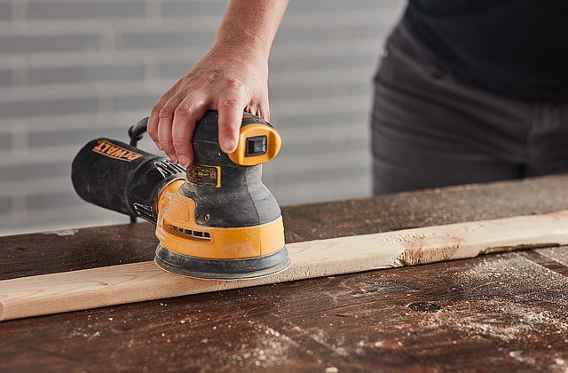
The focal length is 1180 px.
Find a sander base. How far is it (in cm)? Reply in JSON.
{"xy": [222, 265], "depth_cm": 110.0}
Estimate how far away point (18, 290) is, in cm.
106.2
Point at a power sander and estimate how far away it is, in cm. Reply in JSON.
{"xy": [194, 198], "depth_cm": 110.5}
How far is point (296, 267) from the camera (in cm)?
114.6
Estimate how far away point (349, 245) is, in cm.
120.8
